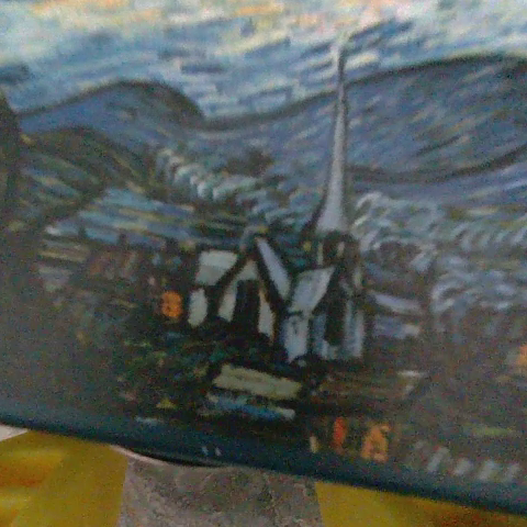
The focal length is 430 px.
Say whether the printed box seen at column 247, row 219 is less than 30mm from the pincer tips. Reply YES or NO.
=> NO.
